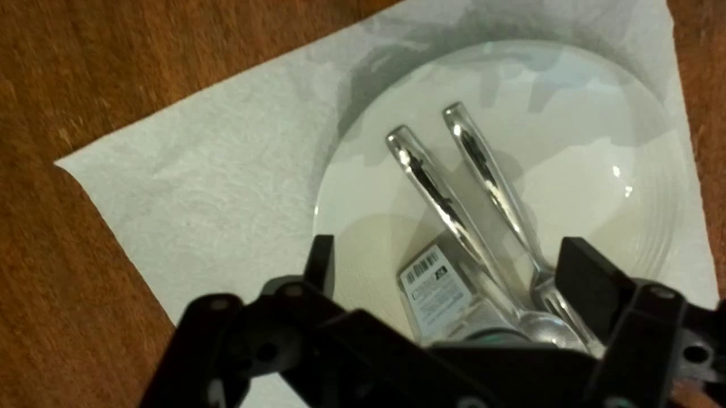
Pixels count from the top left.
Please tell me the depth of the spoon at (434, 190) as seen from the camera. (in metres)
0.247

Which is more close to camera, pixel (608, 101) or pixel (400, 317)?
pixel (608, 101)

From the viewpoint of this shot, is the fork at (499, 190) under 0.2 meters away?
Nope

Say the depth of the white plate at (595, 187). (in metres)
0.256

Estimate depth: pixel (82, 106). (in metres)
0.232

Give the 3D distance separating the fork at (499, 190) and pixel (400, 317). (in metres)
0.102

Can you tell how far pixel (666, 273) is from the camera? (in metres)
0.279

